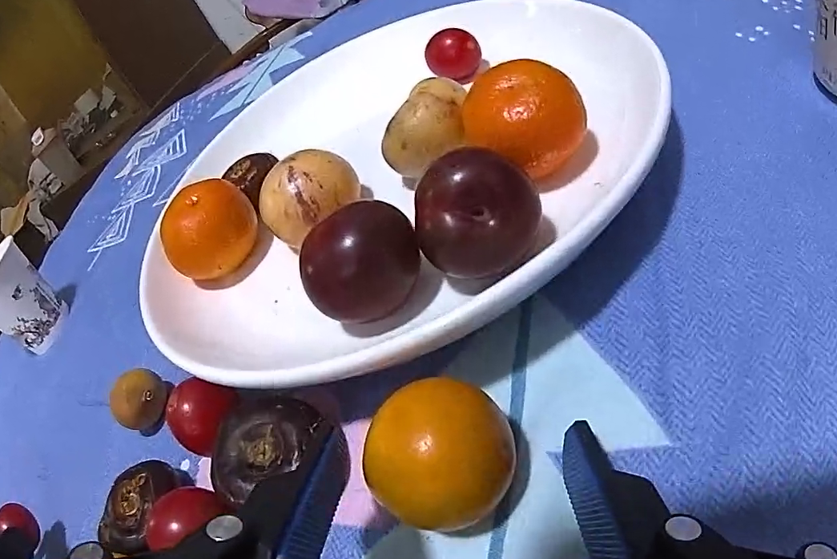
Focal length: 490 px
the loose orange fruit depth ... 4 inches
